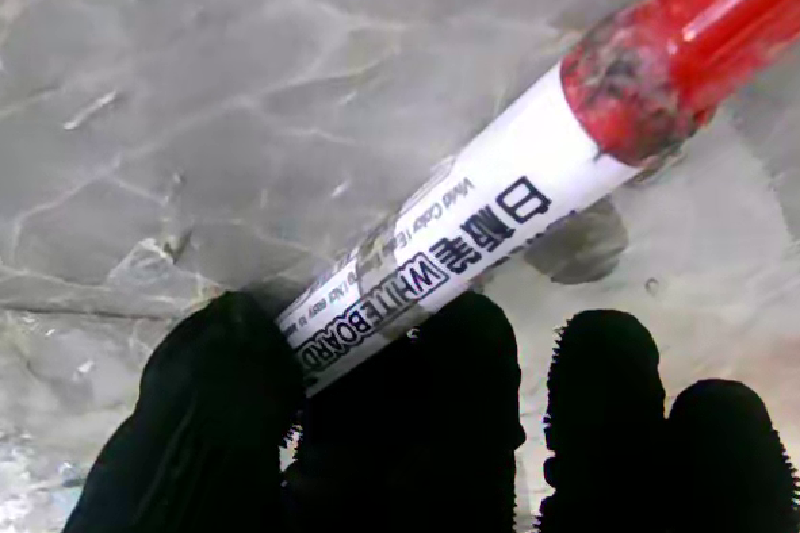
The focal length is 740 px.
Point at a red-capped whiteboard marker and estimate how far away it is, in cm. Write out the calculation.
Location: (658, 64)
Opposite edges: (581, 41), (666, 151)
Size in pixels = sqrt((666 - 581)**2 + (151 - 41)**2) = 139 px
Actual size ~ 1.4 cm
Depth = focal length * actual size / size in pixels = 740 * 1.4 / 139 = 7.5 cm
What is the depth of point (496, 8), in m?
0.071
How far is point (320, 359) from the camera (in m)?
0.099
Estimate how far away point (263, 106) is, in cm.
8.1
